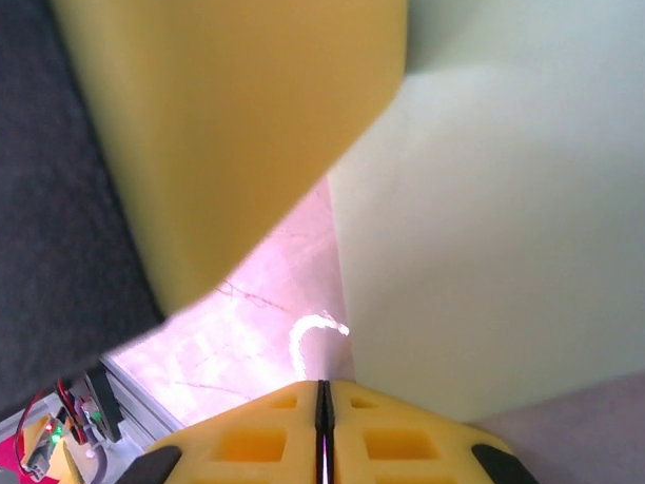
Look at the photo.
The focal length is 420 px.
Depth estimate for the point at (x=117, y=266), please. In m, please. Roughly 0.029 meters from the viewpoint.
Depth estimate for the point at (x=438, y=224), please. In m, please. Roughly 0.060 meters from the viewpoint.
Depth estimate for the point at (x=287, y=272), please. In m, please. Roughly 0.088 meters from the viewpoint.
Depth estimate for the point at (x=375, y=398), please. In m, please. Roughly 0.079 meters from the viewpoint.
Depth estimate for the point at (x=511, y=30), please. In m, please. Roughly 0.045 meters from the viewpoint.
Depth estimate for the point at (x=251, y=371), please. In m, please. Roughly 0.118 meters from the viewpoint.
